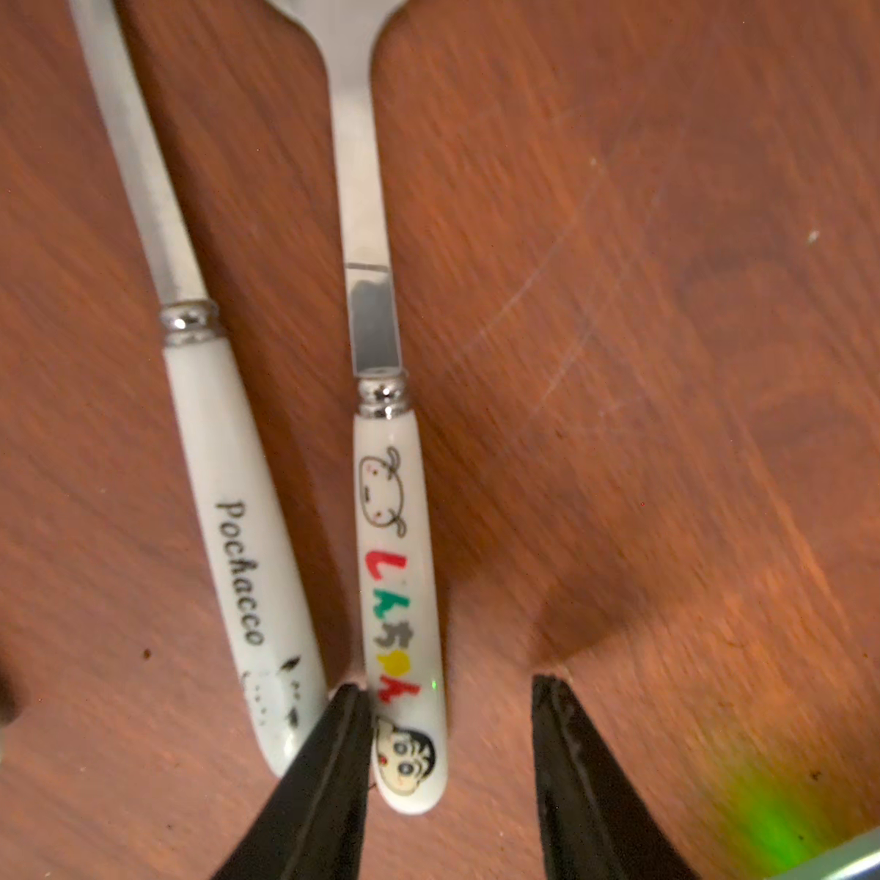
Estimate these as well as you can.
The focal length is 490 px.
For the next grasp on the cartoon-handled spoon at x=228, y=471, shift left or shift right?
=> left
